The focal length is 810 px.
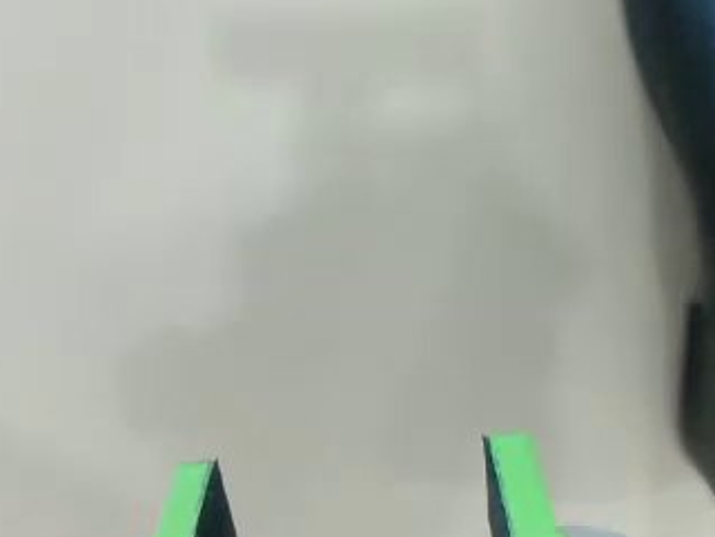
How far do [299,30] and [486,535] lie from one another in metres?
0.19

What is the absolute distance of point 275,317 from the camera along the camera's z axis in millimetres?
267

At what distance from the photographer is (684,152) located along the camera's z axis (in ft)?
0.77

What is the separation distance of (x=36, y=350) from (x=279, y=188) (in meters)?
0.10

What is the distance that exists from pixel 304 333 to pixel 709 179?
0.455 ft

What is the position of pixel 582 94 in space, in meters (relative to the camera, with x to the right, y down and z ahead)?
(0.075, -0.058, 0.259)

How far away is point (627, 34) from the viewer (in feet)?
0.84

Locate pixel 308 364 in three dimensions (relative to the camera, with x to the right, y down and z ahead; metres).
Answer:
(-0.016, 0.032, 0.271)

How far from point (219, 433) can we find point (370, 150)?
0.359 ft

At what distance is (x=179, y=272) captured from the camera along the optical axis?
262mm

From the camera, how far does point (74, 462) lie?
27.2 centimetres

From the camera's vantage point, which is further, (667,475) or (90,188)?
(667,475)

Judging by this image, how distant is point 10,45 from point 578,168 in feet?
0.64

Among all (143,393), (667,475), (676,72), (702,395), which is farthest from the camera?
(667,475)

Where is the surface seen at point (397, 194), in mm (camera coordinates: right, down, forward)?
(13, -24, 262)

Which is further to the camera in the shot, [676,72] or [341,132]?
[341,132]

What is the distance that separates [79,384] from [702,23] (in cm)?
23.2

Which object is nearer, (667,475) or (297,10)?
(297,10)

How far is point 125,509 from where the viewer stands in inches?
10.90

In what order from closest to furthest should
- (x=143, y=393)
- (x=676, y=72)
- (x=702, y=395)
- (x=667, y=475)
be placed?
(x=676, y=72), (x=702, y=395), (x=143, y=393), (x=667, y=475)

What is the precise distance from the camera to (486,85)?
257 millimetres

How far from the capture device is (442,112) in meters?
0.26

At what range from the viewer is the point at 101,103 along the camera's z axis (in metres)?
0.25
